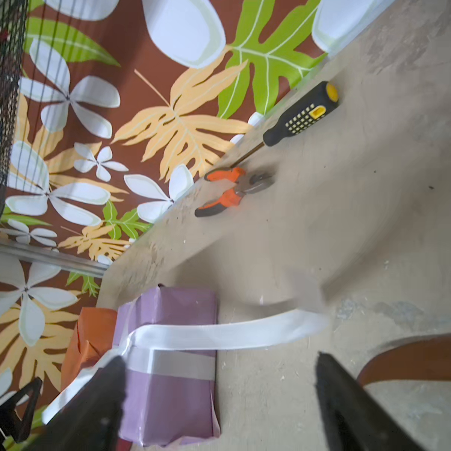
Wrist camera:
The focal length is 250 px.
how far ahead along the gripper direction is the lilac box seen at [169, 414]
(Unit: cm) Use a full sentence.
Measured along the approach axis, the fingertips are short of the lilac box seen at [169, 414] by 7 centimeters.
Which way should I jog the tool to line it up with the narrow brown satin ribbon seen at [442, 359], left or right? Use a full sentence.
The narrow brown satin ribbon seen at [442, 359] lies to the gripper's right.
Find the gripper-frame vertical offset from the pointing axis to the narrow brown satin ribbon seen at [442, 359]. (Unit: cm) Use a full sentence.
The gripper's vertical error to the narrow brown satin ribbon seen at [442, 359], expressed in its own frame, is 3 centimeters down.
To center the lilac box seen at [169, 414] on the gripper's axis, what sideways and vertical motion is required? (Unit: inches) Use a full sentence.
In the gripper's own frame, pointing the fingers straight at the lilac box seen at [169, 414] calls for a shift of 2 inches to the left and 6 inches down.
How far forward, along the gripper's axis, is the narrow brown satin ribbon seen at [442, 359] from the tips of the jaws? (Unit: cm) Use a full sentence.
In the gripper's forward direction, the gap from the tips to the narrow brown satin ribbon seen at [442, 359] measures 3 centimeters.
